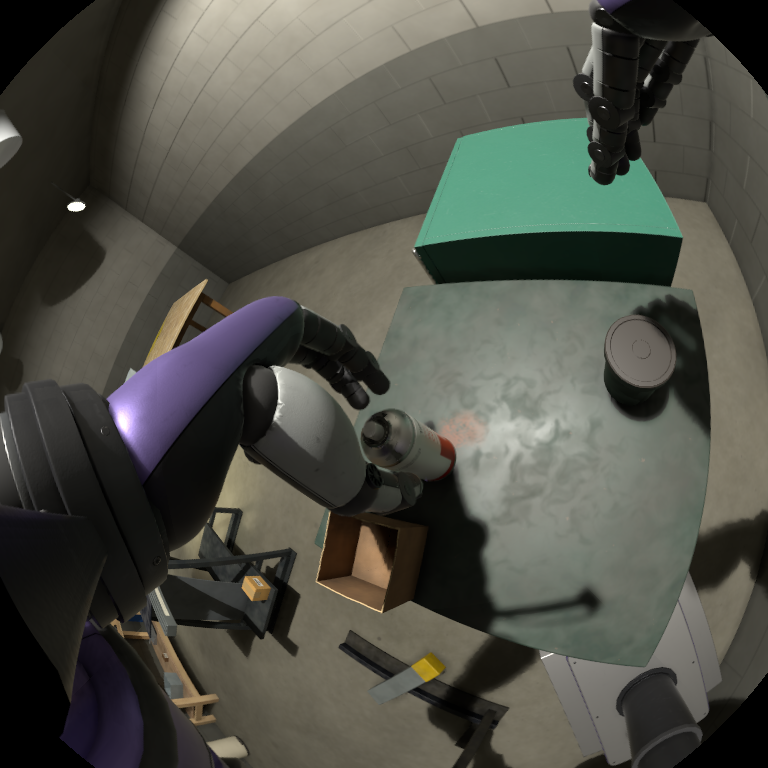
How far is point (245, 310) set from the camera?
5.86 inches

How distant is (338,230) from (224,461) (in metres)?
2.960

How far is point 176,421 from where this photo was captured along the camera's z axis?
0.076 m

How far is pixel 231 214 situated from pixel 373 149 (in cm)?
200.7

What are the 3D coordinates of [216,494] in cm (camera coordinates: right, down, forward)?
(-6.3, 4.1, 9.0)

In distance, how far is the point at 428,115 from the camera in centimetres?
122.4

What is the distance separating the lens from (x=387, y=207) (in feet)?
6.984

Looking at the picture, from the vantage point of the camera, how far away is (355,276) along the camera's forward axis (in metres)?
2.195

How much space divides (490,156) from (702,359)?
1.945 ft

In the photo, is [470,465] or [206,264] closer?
[470,465]

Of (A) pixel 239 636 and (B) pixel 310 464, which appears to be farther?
(A) pixel 239 636

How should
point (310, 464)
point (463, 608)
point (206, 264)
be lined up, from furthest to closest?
point (206, 264), point (463, 608), point (310, 464)

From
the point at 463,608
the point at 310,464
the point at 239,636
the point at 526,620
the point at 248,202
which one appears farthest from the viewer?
the point at 248,202

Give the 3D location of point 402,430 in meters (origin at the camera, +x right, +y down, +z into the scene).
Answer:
(0.018, 0.045, 0.277)

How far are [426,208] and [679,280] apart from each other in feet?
6.123

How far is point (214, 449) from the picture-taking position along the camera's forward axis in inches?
3.47

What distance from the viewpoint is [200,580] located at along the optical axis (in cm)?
95.8

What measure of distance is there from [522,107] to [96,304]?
5.361 m

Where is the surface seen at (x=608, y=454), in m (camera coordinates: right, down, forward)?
(0.269, 0.084, 0.267)

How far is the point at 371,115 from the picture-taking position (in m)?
1.311

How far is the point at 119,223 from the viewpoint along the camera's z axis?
2.654 metres

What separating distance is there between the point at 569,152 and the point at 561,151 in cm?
1.9

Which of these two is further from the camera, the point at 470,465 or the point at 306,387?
the point at 470,465
